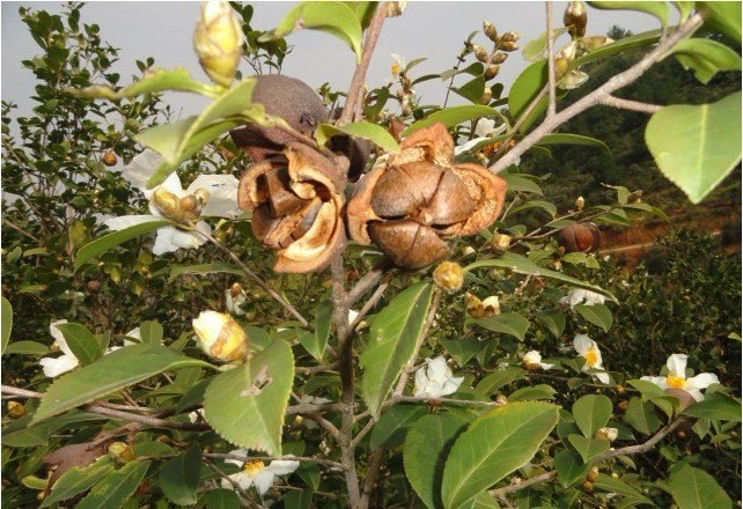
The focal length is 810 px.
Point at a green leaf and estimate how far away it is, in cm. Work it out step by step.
Location: (109, 377)
Edges: (35, 414), (201, 361)
Size in pixels = √((201 − 35)² + (414 − 361)²) = 174 px
Physical size ≈ 5.8 cm
Distance = focal length × physical size / size in pixels = 810 × 5.8 / 174 = 27.0 cm
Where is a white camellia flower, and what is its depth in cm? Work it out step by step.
Location: (171, 186)
Edges: (105, 221), (237, 208)
Size in pixels = √((237 − 105)² + (221 − 208)²) = 133 px
Physical size ≈ 6.6 cm
Distance = focal length × physical size / size in pixels = 810 × 6.6 / 133 = 40.2 cm
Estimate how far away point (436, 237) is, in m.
0.286
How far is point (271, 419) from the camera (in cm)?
24.0
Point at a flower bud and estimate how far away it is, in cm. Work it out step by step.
Location: (220, 337)
Edges: (198, 317), (244, 356)
Size in pixels = √((244 − 198)² + (356 − 317)²) = 60 px
Physical size ≈ 2.2 cm
Distance = focal length × physical size / size in pixels = 810 × 2.2 / 60 = 29.7 cm
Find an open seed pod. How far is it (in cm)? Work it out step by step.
Location: (423, 200)
Edges: (348, 229), (491, 172)
Size in pixels = √((491 − 348)² + (229 − 172)²) = 154 px
Physical size ≈ 5.4 cm
Distance = focal length × physical size / size in pixels = 810 × 5.4 / 154 = 28.4 cm
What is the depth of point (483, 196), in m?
0.302
